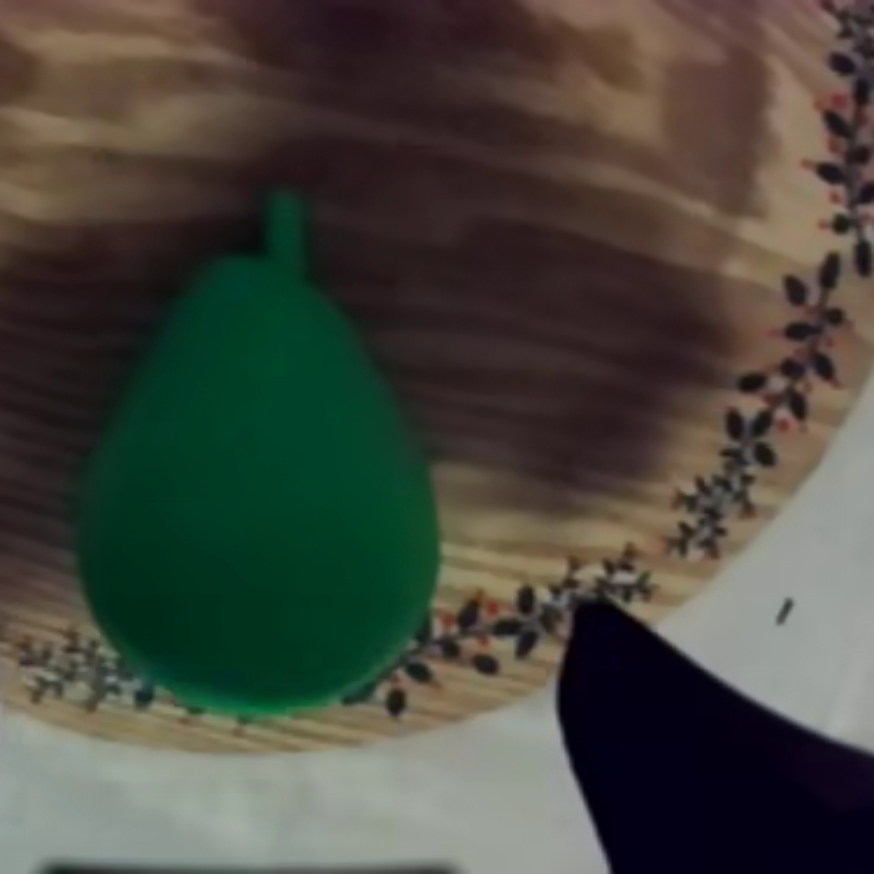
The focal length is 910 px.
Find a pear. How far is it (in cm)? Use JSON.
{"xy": [261, 524], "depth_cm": 13.8}
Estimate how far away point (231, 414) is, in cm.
14.0
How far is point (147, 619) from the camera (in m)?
0.144
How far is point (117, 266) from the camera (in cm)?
17.1
